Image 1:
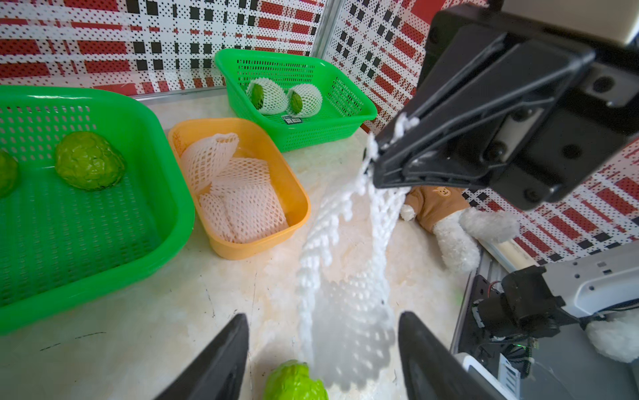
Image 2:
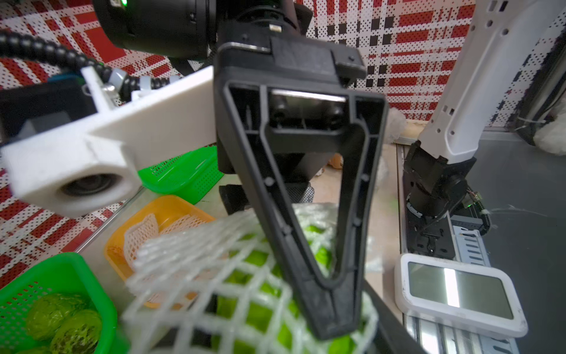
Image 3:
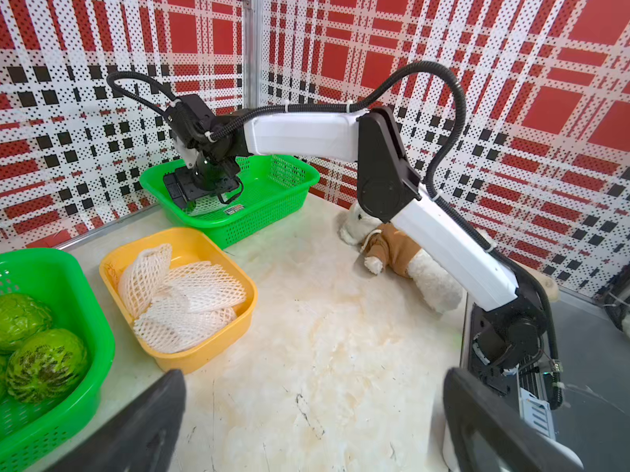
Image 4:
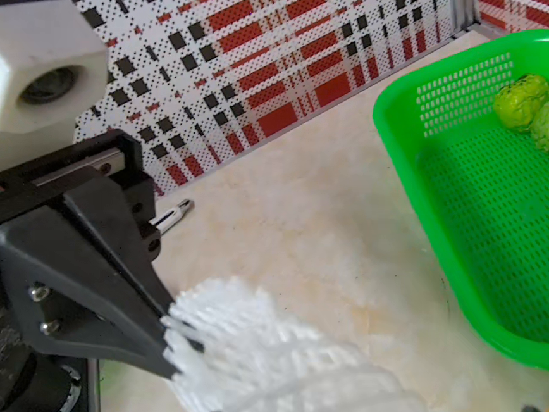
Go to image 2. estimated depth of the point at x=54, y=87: 7.6 cm
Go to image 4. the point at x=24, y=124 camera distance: 14.9 cm
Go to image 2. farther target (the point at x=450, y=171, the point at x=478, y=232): the point at x=478, y=232
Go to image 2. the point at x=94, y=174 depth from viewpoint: 7.9 cm
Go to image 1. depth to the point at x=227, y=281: 31.7 cm
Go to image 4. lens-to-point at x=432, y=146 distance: 55.0 cm
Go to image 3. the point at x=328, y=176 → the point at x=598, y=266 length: 67.6 cm
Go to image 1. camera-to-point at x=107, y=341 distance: 23.9 cm
